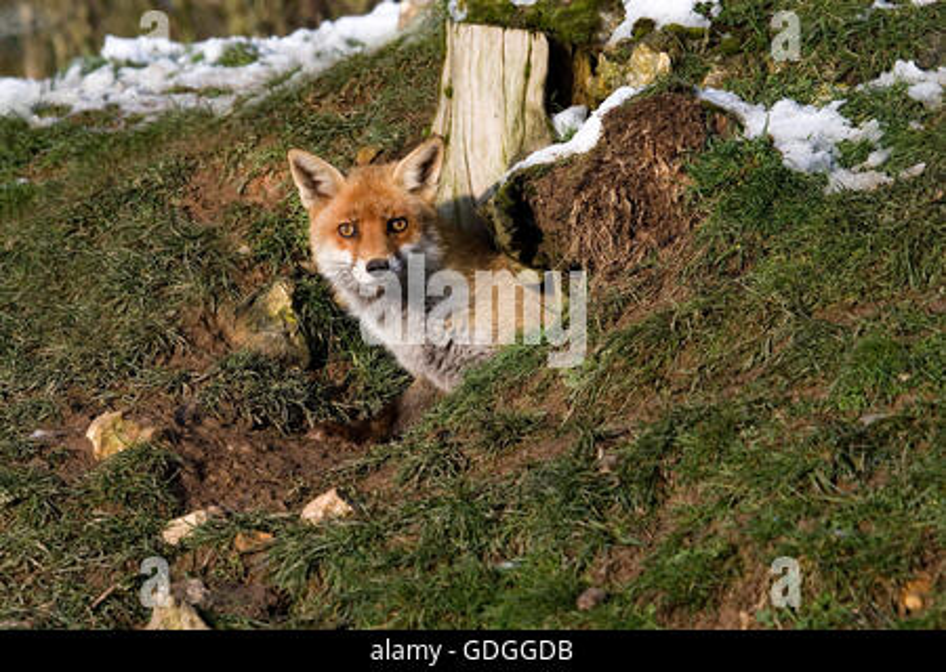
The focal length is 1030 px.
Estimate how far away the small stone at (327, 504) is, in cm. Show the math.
Opposite edges: (300, 518), (352, 505)
Real size ≈ 22.9 cm
Apparent size = √((352 - 300)² + (518 - 505)²) = 54 px
Distance = focal length × real size / apparent size = 1030 × 22.9 / 54 = 436.8 cm
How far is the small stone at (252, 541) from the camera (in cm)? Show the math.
Opposite edges: (233, 542), (275, 539)
Real size ≈ 17.7 cm
Apparent size = √((275 - 233)² + (542 - 539)²) = 42 px
Distance = focal length × real size / apparent size = 1030 × 17.7 / 42 = 434.1 cm
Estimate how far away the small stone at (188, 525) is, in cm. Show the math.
Opposite edges: (162, 541), (218, 506)
Real size ≈ 28.9 cm
Apparent size = √((218 - 162)² + (541 - 506)²) = 66 px
Distance = focal length × real size / apparent size = 1030 × 28.9 / 66 = 451.0 cm
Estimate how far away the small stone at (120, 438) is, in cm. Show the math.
Opposite edges: (92, 454), (155, 427)
Real size ≈ 34.8 cm
Apparent size = √((155 - 92)² + (454 - 427)²) = 69 px
Distance = focal length × real size / apparent size = 1030 × 34.8 / 69 = 519.5 cm
